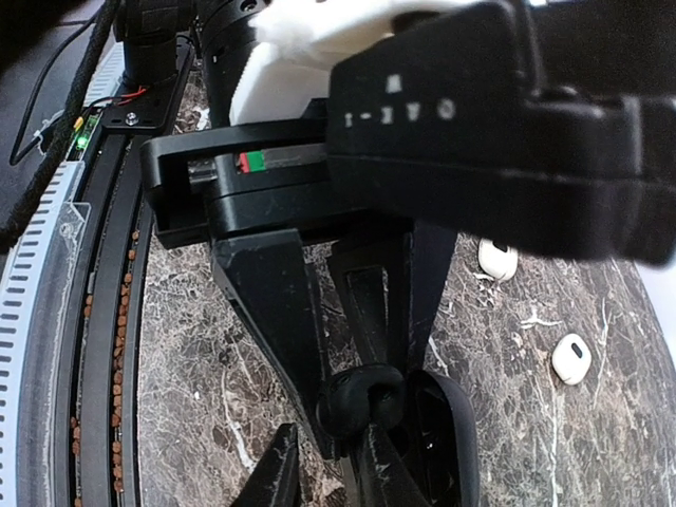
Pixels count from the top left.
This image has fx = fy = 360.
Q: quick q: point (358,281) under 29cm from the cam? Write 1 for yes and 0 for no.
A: 1
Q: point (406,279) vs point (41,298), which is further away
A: Point (41,298)
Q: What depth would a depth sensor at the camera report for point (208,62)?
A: Approx. 11cm
